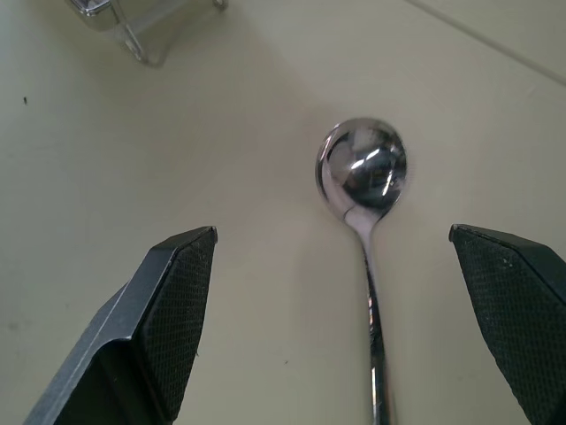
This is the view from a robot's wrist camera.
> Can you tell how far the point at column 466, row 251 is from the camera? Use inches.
3.8 in, roughly.
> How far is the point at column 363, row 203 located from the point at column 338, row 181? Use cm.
1.4 cm
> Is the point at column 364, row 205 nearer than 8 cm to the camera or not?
no
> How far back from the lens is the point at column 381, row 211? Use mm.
Roughly 146 mm.
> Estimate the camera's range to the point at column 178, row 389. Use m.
The depth is 0.069 m.
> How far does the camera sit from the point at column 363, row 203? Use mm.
The point at column 363, row 203 sits about 147 mm away.
